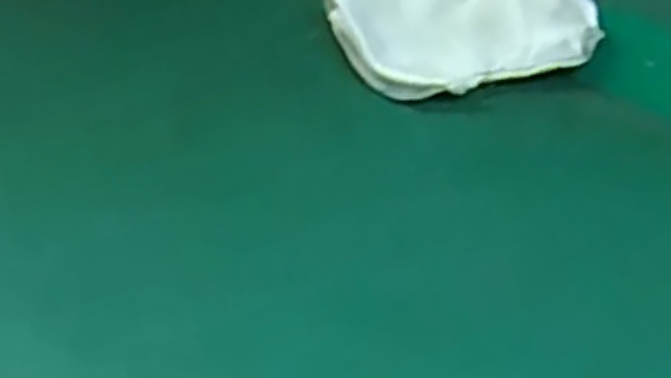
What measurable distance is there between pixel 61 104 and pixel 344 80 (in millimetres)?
137

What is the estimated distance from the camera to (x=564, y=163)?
0.480 metres

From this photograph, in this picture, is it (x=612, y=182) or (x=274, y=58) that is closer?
(x=612, y=182)

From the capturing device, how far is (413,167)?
469 millimetres

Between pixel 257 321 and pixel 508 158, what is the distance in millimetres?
145

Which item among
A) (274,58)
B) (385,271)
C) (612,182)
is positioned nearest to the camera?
(385,271)

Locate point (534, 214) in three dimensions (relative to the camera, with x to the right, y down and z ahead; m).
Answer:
(0.086, 0.011, 0.455)

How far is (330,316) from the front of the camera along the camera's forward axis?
0.413m

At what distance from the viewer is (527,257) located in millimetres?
435

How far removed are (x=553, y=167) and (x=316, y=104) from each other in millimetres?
115

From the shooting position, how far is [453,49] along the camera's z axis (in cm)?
50.6

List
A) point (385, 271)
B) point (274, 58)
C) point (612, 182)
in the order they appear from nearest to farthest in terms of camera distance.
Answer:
1. point (385, 271)
2. point (612, 182)
3. point (274, 58)

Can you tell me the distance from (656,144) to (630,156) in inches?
0.71

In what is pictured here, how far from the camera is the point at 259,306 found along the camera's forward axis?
41.6cm

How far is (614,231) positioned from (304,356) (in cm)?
14.9

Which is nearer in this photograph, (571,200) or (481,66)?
(571,200)

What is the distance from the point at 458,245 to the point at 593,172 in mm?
82

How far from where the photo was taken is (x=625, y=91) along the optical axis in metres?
0.525

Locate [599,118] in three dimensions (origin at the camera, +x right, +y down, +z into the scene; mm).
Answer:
(127, -34, 509)

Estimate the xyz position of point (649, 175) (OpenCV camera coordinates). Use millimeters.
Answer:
(142, -6, 480)

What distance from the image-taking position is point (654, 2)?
23.02 inches

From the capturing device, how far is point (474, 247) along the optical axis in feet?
1.440

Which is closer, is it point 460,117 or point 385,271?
point 385,271
